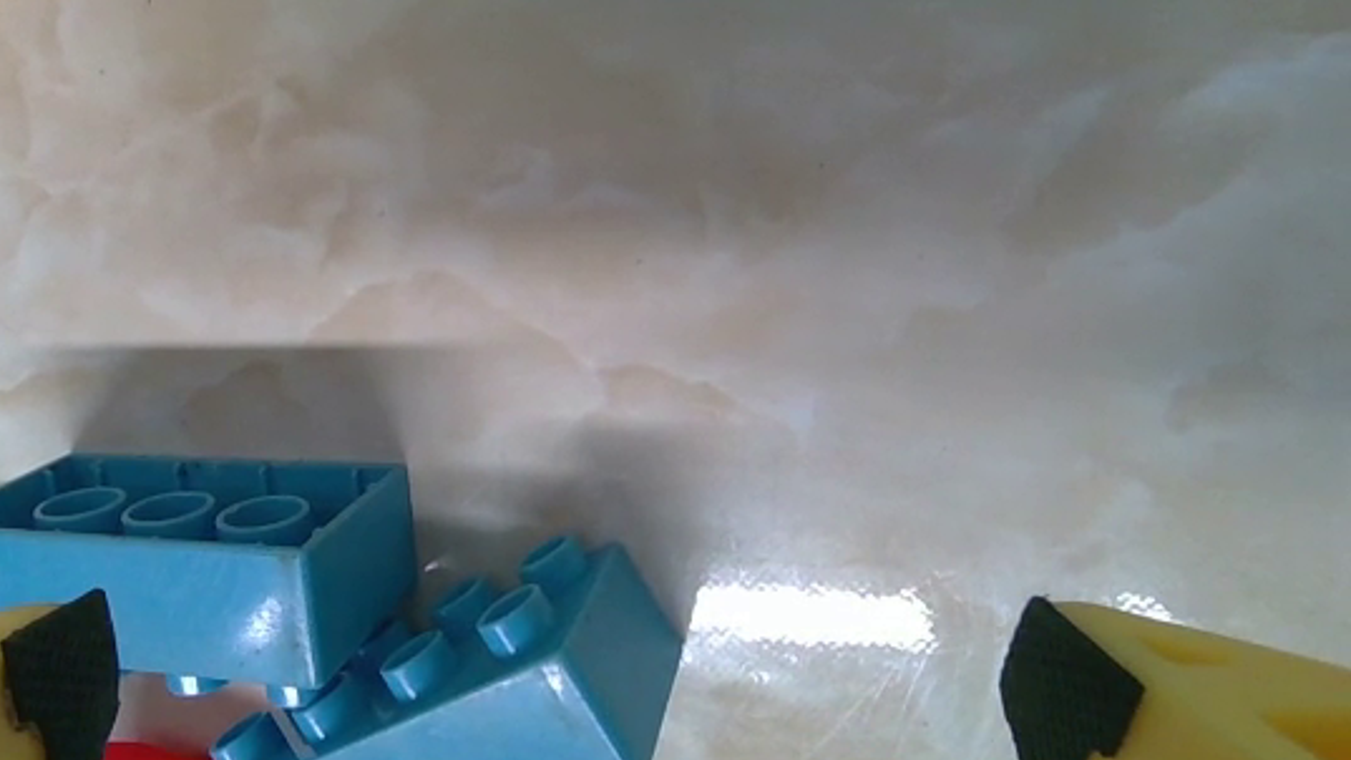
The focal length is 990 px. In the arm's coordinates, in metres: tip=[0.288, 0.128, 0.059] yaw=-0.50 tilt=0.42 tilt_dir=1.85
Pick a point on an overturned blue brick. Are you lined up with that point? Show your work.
Overturned blue brick: at (174, 567)
Where the gripper would land: (658, 474)
Error right in the image ≈ -0.057 m
Error up in the image ≈ -0.007 m
Image right, in the arm's axes = (cos(yaw), sin(yaw)) = (cos(-0.50), sin(-0.50)) = (0.878, -0.479)
Image up, in the arm's axes = (-sin(yaw), cos(yaw)) = (0.479, 0.878)
Move = error right · image right + error up · image up = -0.057 · (0.878, -0.479) + (-0.007) · (0.479, 0.878) = (-0.053, 0.021) m
Goal = tip + move = (0.288, 0.128) + (-0.053, 0.021) = (0.235, 0.149) m
Distance to move = √((-0.053)² + 0.021²) = 0.057 m
Lined up (within 0.02 m)? 0.057 ≥ 0.02, so no
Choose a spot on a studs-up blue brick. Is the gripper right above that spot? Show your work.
Studs-up blue brick: at (451, 718)
Where the gripper would land: (658, 474)
Error right in the image ≈ -0.019 m
Error up in the image ≈ -0.022 m
Image right, in the arm's axes = (cos(yaw), sin(yaw)) = (cos(-0.50), sin(-0.50)) = (0.878, -0.479)
Image up, in the arm's axes = (-sin(yaw), cos(yaw)) = (0.479, 0.878)
Move = error right · image right + error up · image up = -0.019 · (0.878, -0.479) + (-0.022) · (0.479, 0.878) = (-0.027, -0.010) m
Goal = tip + move = (0.288, 0.128) + (-0.027, -0.010) = (0.261, 0.118) m
Distance to move = √((-0.027)² + (-0.010)²) = 0.029 m
Lined up (within 0.02 m)? 0.029 ≥ 0.02, so no
